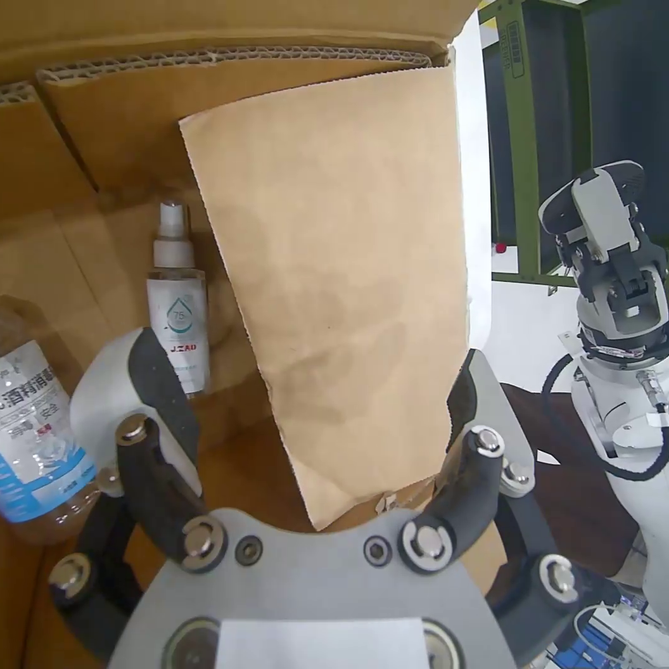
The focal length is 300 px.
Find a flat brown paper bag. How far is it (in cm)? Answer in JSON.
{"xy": [340, 284], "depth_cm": 15.1}
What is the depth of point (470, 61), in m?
0.34
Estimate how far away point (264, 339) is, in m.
0.15
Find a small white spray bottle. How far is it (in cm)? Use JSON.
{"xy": [177, 299], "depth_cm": 20.8}
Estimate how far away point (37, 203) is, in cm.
17.0
